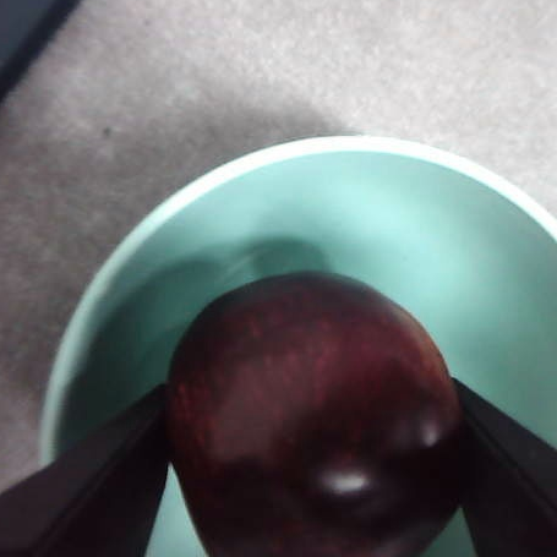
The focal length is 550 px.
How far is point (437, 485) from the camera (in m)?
0.095
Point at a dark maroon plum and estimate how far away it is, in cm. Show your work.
Position in the image: (315, 415)
Opposite edges: (168, 414), (460, 414)
Size in pixels = 460 - 168 = 292 px
Actual size ~ 5.4 cm
Depth = focal length * actual size / size in pixels = 550 * 5.4 / 292 = 10.2 cm
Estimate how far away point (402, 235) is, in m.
0.149
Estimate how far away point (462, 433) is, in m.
0.101
